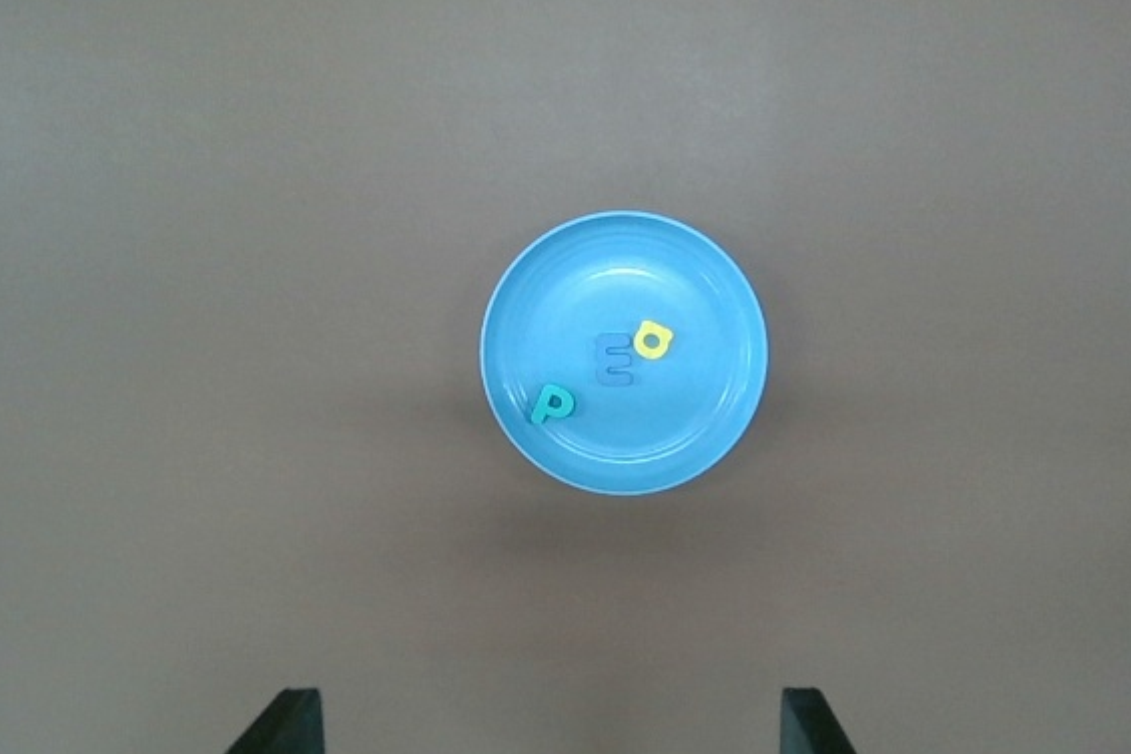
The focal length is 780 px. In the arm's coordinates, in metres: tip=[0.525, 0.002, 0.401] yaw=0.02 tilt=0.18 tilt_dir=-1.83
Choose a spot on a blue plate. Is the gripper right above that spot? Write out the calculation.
Blue plate: pixel (622, 327)
Going straight down, the gripper lands at: (616, 351)
Offset right in the picture ≈ 0.004 m
Offset up in the picture ≈ 0.016 m
Picture right, in the arm's axes = (cos(yaw), sin(yaw)) = (cos(0.02), sin(0.02)) = (1.000, 0.020)
Picture up, in the arm's axes = (-sin(yaw), cos(yaw)) = (-0.020, 1.000)
Move = offset right · picture right + offset up · picture up = 0.004 · (1.000, 0.020) + 0.016 · (-0.020, 1.000) = (0.004, 0.016) m
New position = tip + move = (0.525, 0.002) + (0.004, 0.016) = (0.529, 0.018) m
Length of the move = √(0.004² + 0.016²) = 0.016 m
Lined up (within 0.02 m)? 0.016 < 0.02, so yes
